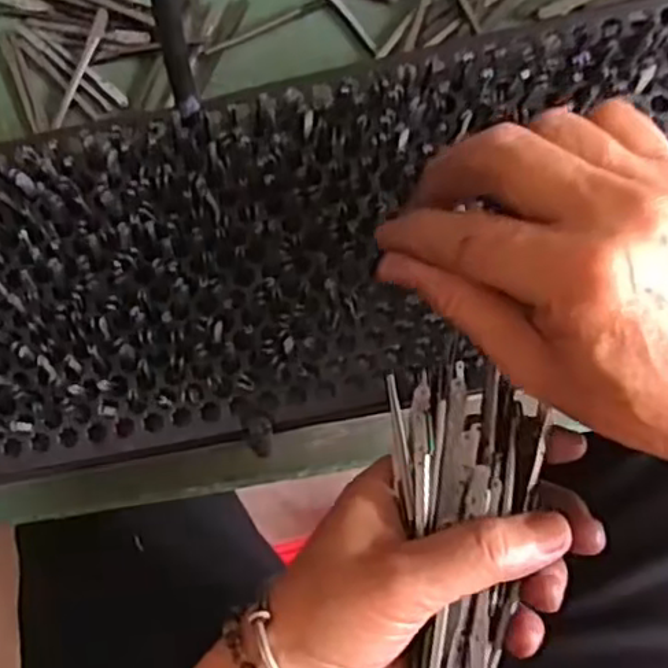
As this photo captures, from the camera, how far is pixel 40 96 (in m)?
0.41

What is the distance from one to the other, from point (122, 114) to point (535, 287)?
0.841ft

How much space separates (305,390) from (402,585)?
0.09m

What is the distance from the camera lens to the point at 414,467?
292 millimetres

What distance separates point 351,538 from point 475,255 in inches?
4.17

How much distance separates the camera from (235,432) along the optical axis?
0.32m

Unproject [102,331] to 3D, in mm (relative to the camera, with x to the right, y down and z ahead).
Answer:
(-92, 0, 311)

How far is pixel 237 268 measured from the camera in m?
0.33

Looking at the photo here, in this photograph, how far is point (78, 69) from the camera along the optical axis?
0.41m

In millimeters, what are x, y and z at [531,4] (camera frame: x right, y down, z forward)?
(92, -158, 434)

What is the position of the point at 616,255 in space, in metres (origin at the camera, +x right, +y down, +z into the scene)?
(0.072, -0.019, 0.232)

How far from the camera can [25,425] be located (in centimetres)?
31.4

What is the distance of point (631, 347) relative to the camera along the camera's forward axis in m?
0.24

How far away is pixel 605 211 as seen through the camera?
24.3cm

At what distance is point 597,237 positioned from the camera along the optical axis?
0.774 ft
